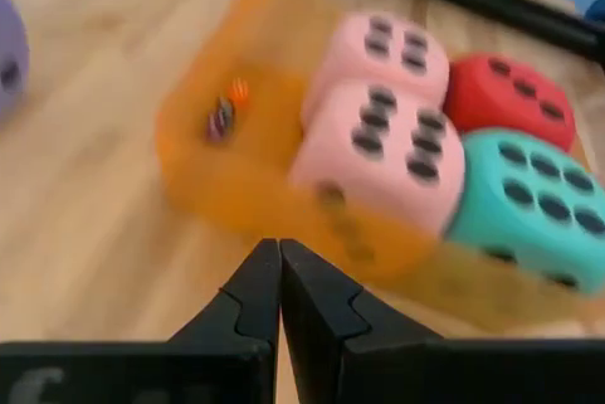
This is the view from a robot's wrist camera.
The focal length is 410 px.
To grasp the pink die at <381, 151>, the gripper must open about 80 mm.
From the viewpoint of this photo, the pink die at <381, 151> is 199 mm away.
